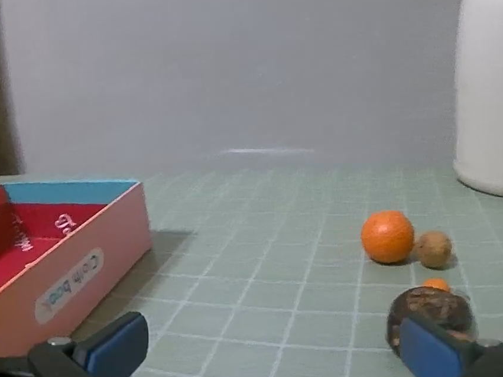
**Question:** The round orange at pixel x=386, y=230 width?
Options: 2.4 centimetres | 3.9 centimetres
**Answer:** 3.9 centimetres

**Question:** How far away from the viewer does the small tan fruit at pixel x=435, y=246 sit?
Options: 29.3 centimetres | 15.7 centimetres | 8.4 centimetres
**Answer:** 29.3 centimetres

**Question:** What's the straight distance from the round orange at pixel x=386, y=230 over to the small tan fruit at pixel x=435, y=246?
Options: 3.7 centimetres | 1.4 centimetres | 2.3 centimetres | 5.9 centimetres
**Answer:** 3.7 centimetres

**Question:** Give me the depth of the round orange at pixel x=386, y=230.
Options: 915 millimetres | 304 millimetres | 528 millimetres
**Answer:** 304 millimetres

